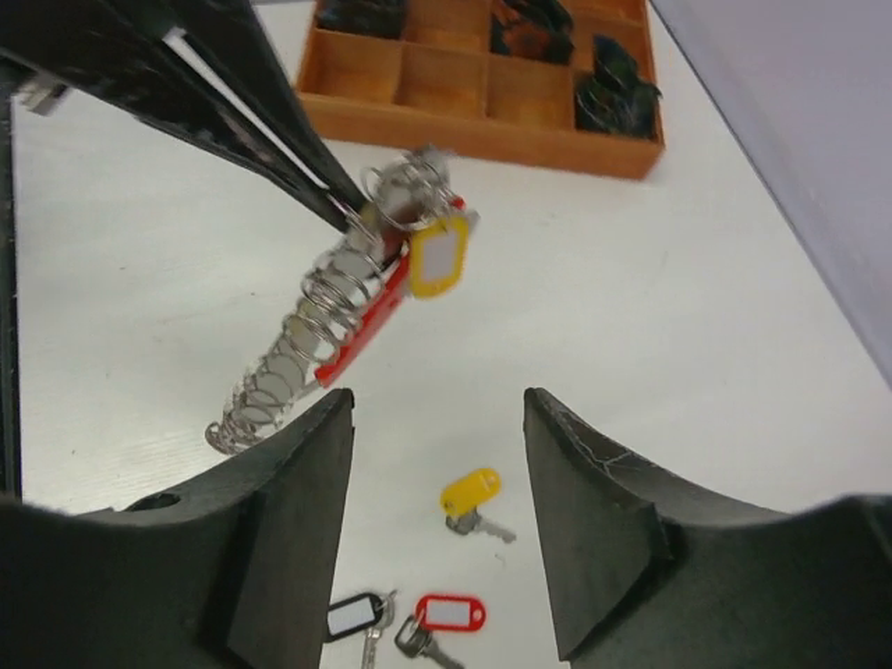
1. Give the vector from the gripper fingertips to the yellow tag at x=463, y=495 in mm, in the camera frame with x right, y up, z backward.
(15, -100, -251)
